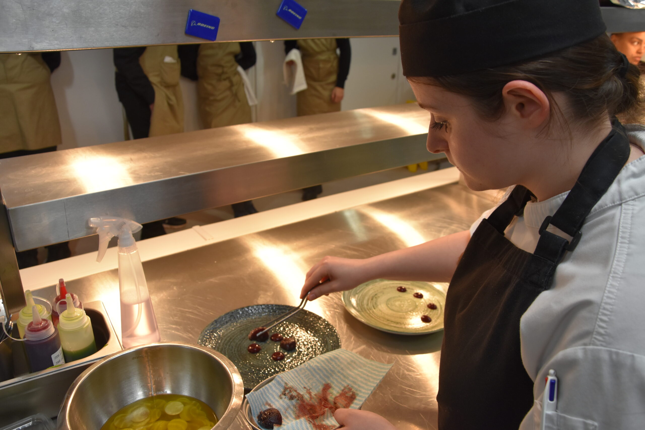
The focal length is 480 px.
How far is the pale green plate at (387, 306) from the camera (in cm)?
131.3
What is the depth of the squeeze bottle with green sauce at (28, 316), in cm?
94.3
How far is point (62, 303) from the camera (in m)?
0.998
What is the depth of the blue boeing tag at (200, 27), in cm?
83.7
